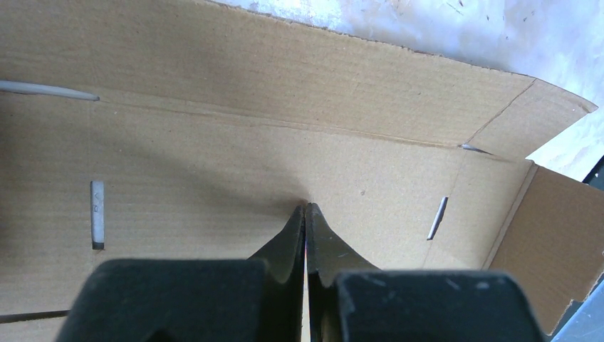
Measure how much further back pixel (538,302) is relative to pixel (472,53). 32 millimetres
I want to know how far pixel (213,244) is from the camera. 141 millimetres
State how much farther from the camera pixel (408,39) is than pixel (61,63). 40 millimetres
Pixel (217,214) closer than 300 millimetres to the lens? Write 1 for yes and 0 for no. 1
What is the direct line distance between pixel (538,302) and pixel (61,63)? 263 millimetres
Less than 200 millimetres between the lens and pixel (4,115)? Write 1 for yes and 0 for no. 1
